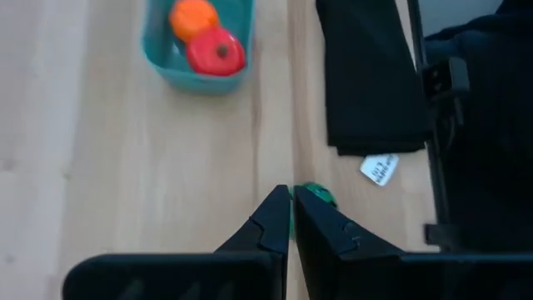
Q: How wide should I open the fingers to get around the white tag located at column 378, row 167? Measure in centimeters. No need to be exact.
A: That'd be about 4 centimeters.
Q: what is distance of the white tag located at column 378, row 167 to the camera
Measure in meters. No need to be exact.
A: About 0.32 meters from the camera.
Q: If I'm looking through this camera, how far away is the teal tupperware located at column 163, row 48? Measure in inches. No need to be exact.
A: About 11 inches.
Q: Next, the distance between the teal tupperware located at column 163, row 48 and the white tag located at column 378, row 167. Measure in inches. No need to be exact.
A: 11 inches or so.
